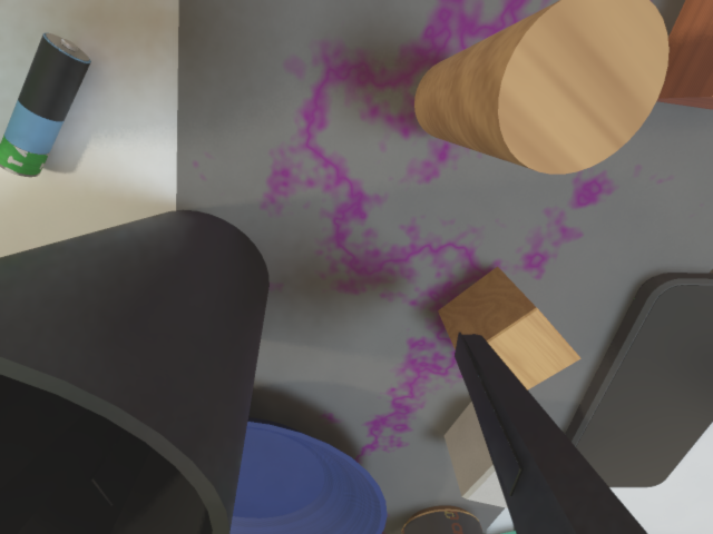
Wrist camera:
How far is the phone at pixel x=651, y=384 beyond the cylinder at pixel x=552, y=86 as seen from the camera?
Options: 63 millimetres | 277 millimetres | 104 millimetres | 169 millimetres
104 millimetres

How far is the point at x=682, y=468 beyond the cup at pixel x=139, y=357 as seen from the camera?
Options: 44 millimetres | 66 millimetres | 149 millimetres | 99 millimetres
149 millimetres

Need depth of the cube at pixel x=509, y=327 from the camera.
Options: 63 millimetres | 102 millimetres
102 millimetres

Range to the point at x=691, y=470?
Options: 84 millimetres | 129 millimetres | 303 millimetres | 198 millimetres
198 millimetres

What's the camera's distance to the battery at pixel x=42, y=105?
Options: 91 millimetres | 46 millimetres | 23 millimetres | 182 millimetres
91 millimetres

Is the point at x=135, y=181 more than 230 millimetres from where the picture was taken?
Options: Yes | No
No

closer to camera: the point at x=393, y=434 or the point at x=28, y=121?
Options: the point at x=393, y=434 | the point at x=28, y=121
the point at x=28, y=121

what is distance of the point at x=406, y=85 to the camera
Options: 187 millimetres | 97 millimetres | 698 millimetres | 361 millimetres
97 millimetres

